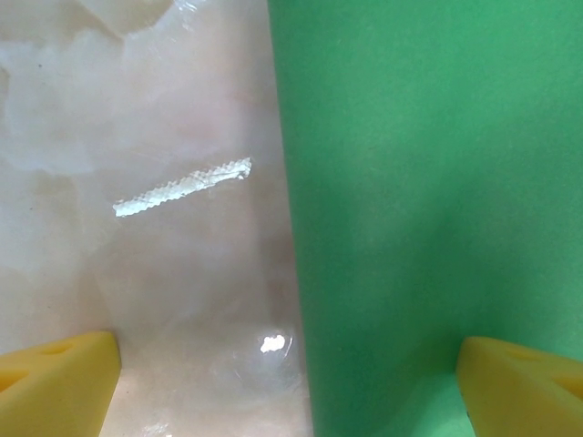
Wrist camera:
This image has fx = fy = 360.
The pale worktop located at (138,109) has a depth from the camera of 0.080 metres.
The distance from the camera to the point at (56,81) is 0.079 metres.
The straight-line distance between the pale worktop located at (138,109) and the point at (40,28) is 0.026 metres.
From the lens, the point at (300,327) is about 0.092 metres away.
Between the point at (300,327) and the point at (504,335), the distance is 0.052 metres.
